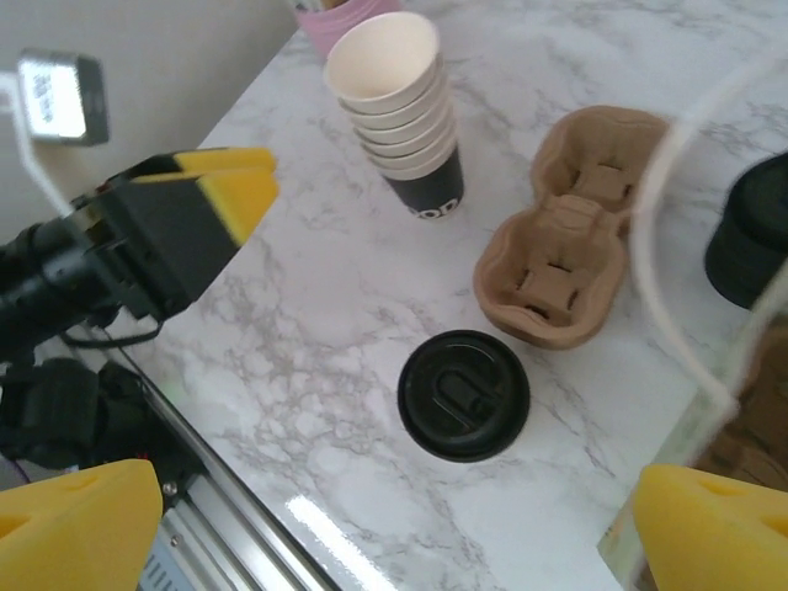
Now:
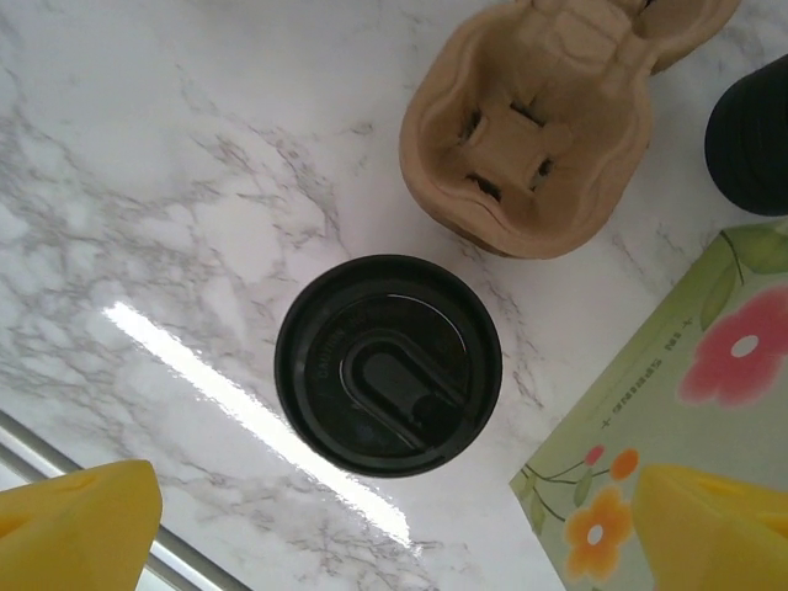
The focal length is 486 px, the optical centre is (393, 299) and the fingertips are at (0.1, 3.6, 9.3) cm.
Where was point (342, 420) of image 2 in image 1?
[431, 415]
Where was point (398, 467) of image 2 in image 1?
[462, 442]
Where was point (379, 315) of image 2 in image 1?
[451, 356]
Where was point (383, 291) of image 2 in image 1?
[452, 343]
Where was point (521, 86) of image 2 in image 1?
[550, 251]
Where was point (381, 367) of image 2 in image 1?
[451, 383]
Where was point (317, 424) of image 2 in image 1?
[416, 419]
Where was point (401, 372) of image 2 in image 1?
[462, 384]
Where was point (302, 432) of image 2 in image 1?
[410, 430]
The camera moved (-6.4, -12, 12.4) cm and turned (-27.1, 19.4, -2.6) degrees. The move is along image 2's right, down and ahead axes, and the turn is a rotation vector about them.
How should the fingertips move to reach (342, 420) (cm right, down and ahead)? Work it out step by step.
Match in image 1: (431, 415)
Lens distortion: small
Without the rotation = (431, 415) rotated by (27.1, -19.4, 2.6) degrees = (260, 176)
Parallax in y = 176 - 420 = -244 px
Pixels from centre = 176 - 299 = -123 px
Depth = (focal length · move down - pixels from centre · move ahead) / parallax = (486 · (-12) - (-123) · 12.4) / (-244) = (-5832 - (-1525.2)) / (-244) = -4306.8 / (-244) = 17.7 cm
Right of the camera = (x - centre x) · depth / focal length = (342 - 393) · 17.7 / 486 = -1.9 cm
Down from the camera = (y - centre y) · depth / focal length = (420 - 299) · 17.7 / 486 = 4.4 cm
Offset = (right, down, depth) - fingertips = (-1.9, 4.4, 17.7) - (0.1, 3.6, 9.3) = (-2.0, 0.8, 8.4) cm
Between the fingers? no
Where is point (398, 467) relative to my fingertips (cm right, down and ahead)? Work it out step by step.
Match in image 1: (462, 442)
Lens distortion: small
Without the rotation = (462, 442) rotated by (27.1, -19.4, 2.6) degrees = (292, 204)
Parallax in y = 204 - 467 = -263 px
Pixels from centre = 204 - 299 = -95 px
Depth = (focal length · move down - pixels from centre · move ahead) / parallax = (486 · (-12) - (-95) · 12.4) / (-263) = (-5832 - (-1178)) / (-263) = -4654 / (-263) = 17.7 cm
Right of the camera = (x - centre x) · depth / focal length = (398 - 393) · 17.7 / 486 = 0.2 cm
Down from the camera = (y - centre y) · depth / focal length = (467 - 299) · 17.7 / 486 = 6.1 cm
Offset = (right, down, depth) - fingertips = (0.2, 6.1, 17.7) - (0.1, 3.6, 9.3) = (0.1, 2.5, 8.4) cm
Between the fingers? no
